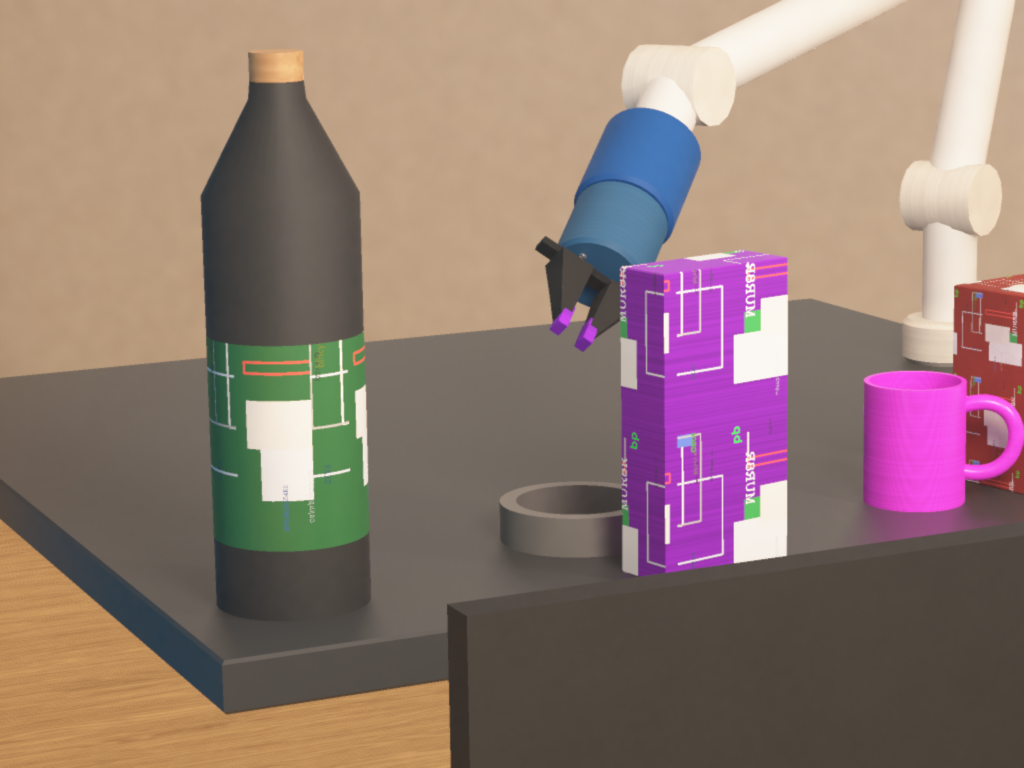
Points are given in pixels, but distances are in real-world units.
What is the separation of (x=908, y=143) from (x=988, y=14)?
3026 mm

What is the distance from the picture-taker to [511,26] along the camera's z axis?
5389 mm

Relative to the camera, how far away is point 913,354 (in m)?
2.187

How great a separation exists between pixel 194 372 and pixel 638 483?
0.730 metres

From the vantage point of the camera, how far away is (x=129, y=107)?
570.3 cm

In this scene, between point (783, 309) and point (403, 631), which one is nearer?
point (403, 631)

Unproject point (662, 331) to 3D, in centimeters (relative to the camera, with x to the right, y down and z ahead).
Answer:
(8.5, -3.0, 152.5)

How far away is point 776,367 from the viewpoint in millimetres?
1580

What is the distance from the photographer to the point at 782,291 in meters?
1.574

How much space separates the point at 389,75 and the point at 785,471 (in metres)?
3.978

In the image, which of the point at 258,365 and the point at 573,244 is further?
the point at 573,244

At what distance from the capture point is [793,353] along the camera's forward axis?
88.38 inches

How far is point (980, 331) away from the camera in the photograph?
69.40 inches

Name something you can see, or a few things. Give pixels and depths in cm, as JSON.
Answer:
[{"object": "box", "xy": [703, 411], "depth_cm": 155.1}, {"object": "mug", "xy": [925, 440], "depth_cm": 170.3}]

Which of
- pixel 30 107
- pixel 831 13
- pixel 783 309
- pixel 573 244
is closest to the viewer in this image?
pixel 783 309

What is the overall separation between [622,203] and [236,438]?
44.4cm

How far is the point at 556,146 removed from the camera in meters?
5.406

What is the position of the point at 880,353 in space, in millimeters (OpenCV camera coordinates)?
(306, -25, 2238)
